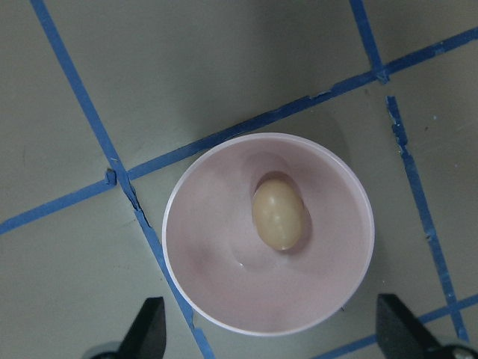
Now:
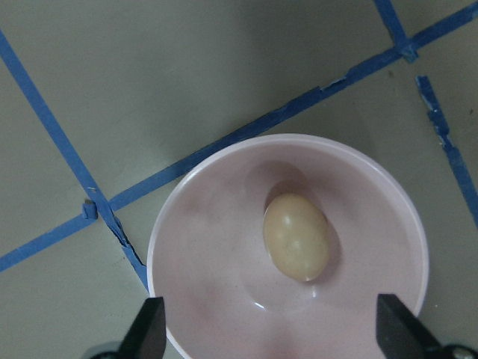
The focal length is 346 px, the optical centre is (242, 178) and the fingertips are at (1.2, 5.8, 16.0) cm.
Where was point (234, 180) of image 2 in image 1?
[234, 165]
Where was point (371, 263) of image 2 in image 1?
[333, 241]
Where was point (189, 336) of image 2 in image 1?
[187, 282]
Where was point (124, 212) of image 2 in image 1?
[139, 182]
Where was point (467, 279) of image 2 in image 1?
[409, 261]
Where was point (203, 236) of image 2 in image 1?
[204, 208]
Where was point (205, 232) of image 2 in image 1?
[205, 204]
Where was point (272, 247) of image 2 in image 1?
[258, 220]
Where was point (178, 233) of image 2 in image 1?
[186, 203]
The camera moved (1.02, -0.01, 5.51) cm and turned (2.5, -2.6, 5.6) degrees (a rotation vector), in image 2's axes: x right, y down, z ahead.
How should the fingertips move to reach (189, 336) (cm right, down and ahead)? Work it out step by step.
Same point in image 1: (187, 282)
Lens distortion: small
Corrected for the turn = (187, 282) rotated by (-2.5, 2.6, -5.6) degrees = (214, 302)
Parallax in y = 302 - 336 = -34 px
Pixels from centre = 302 - 178 = 124 px
Depth = (focal length * move down - pixels from centre * move ahead) / parallax = (346 * (-0.01) - 124 * 5.51) / (-34) = (-3.46 - 683.24) / (-34) = -686.7 / (-34) = 20.2 cm
Right of the camera = (x - centre x) * depth / focal length = (189 - 242) * 20.2 / 346 = -3.1 cm
Down from the camera = (y - centre y) * depth / focal length = (336 - 178) * 20.2 / 346 = 9.2 cm
From the fingertips = (right, down, depth) - fingertips = (-3.1, 9.2, 20.2) - (1.2, 5.8, 16.0) = (-4.3, 3.4, 4.2) cm
Would closing now pinch that exact spot? no
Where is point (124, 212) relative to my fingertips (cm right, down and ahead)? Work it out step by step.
Same point in image 1: (139, 182)
Lens distortion: small
Corrected for the turn = (139, 182) rotated by (-2.5, 2.6, -5.6) degrees = (157, 206)
Parallax in x = 157 - 124 = 33 px
Pixels from centre = 157 - 242 = -85 px
Depth = (focal length * move right - pixels from centre * move ahead) / parallax = (346 * 1.02 - (-85) * 5.51) / 33 = (352.92 - (-468.35)) / 33 = 821.27 / 33 = 24.9 cm
Right of the camera = (x - centre x) * depth / focal length = (124 - 242) * 24.9 / 346 = -8.5 cm
Down from the camera = (y - centre y) * depth / focal length = (212 - 178) * 24.9 / 346 = 2.4 cm
From the fingertips = (right, down, depth) - fingertips = (-8.5, 2.4, 24.9) - (1.2, 5.8, 16.0) = (-9.7, -3.4, 8.9) cm
Would closing now pinch that exact spot? no
